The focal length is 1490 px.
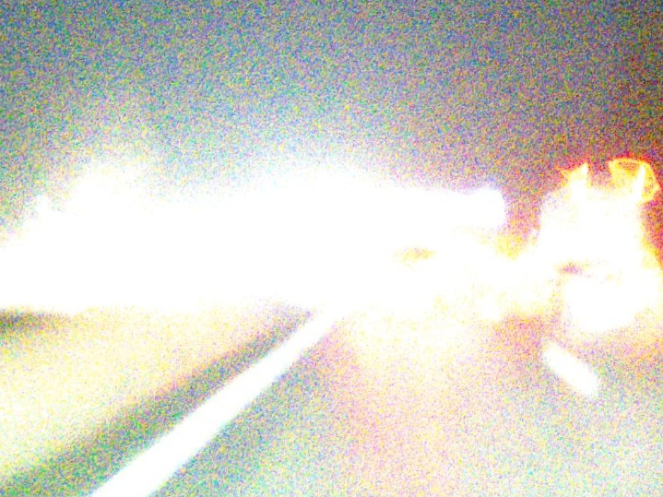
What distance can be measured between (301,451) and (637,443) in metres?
2.66

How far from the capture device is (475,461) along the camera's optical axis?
11032mm

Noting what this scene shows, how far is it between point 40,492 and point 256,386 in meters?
7.23

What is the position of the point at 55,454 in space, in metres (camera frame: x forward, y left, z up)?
(11.20, 2.03, -1.45)

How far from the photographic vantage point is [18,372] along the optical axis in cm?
1120

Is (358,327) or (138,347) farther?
(358,327)

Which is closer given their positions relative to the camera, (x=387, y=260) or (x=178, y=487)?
(x=178, y=487)

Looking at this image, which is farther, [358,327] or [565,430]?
[358,327]

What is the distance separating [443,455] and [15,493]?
304 cm

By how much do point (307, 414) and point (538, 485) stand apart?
4409mm

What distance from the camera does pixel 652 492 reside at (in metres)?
9.48

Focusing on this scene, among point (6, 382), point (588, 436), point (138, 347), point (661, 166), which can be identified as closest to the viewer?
point (6, 382)

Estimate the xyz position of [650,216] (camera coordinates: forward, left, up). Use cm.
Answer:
(5628, -1223, 117)

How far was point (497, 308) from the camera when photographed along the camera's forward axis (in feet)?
94.0

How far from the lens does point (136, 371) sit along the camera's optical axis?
15499mm

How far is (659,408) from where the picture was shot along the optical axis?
14565mm

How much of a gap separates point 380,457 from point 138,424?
3.11m

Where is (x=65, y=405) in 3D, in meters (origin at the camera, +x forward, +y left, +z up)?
(12.36, 2.16, -1.22)

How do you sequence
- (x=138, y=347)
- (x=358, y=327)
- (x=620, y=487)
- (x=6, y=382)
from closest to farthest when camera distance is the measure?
(x=620, y=487) → (x=6, y=382) → (x=138, y=347) → (x=358, y=327)

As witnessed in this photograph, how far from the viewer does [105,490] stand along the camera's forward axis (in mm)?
9532

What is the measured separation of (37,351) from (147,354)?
15.2 feet

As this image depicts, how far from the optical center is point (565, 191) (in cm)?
5639

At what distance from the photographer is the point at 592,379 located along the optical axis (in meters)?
17.6
